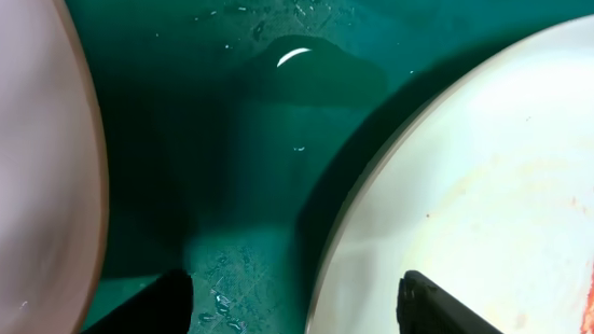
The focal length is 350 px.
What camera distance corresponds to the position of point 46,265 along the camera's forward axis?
8.9 cm

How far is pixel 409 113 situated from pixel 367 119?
0.014m

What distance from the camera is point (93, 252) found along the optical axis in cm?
9.1

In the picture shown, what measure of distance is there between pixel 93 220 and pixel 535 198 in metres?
0.144

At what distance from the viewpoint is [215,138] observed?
0.097 m

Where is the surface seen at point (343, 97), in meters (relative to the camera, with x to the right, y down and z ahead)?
(0.013, -0.020, 0.102)

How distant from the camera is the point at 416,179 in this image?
114 millimetres

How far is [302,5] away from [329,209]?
0.197 feet

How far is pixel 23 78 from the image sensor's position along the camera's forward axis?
78mm

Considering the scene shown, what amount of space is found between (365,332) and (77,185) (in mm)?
102

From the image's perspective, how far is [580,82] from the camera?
0.389 feet

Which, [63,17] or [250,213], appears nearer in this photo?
[63,17]

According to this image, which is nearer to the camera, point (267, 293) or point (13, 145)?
point (13, 145)

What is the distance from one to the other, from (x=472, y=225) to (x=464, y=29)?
0.217 feet

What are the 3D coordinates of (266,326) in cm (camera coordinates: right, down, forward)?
(-1.0, 5.3, 11.7)

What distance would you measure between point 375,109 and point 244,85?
0.130 ft

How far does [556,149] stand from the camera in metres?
0.124

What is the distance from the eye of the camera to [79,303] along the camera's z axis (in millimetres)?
92

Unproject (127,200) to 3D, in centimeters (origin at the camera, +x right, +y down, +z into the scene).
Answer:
(-4.7, 0.9, 9.6)

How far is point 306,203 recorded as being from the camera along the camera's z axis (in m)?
0.109
